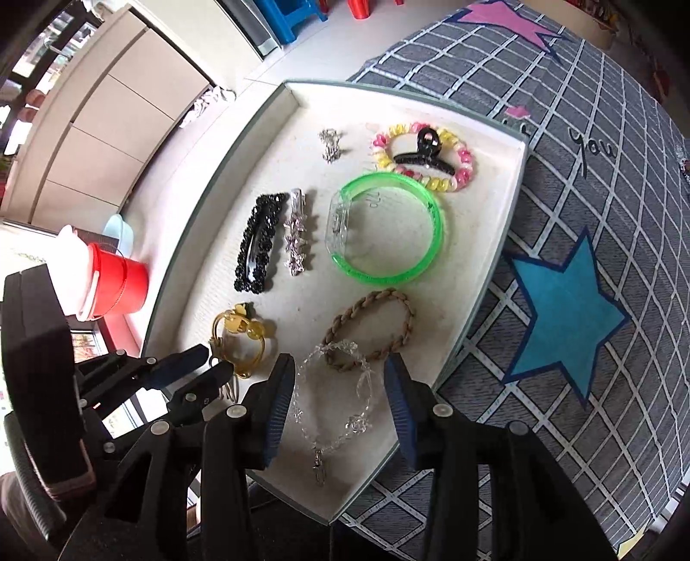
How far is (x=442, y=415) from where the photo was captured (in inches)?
2.87

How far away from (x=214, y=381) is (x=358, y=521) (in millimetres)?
158

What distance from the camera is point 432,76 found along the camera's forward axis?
0.175 metres

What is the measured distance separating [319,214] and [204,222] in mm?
101

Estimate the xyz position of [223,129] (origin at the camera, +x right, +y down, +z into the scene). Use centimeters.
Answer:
(-54.8, -78.8, 100.0)

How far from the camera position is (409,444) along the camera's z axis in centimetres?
7.0

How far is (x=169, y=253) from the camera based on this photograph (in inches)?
39.40

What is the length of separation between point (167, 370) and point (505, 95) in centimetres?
36.1

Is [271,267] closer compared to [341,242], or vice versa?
[341,242]

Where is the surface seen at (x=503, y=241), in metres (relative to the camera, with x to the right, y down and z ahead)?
(0.091, -0.029, 0.124)

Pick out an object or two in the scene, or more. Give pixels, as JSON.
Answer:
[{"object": "pink-yellow coil tie", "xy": [425, 157]}, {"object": "braided brown band", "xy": [371, 328]}, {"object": "clear bead string", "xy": [332, 401]}]

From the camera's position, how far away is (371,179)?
0.552 ft

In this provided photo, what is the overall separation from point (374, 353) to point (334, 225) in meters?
0.085

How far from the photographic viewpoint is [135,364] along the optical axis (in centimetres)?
13.7

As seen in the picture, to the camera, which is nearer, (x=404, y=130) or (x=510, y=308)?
(x=510, y=308)

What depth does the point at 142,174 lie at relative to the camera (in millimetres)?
1155

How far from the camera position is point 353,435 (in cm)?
16.3

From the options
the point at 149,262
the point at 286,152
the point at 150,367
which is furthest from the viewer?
the point at 149,262
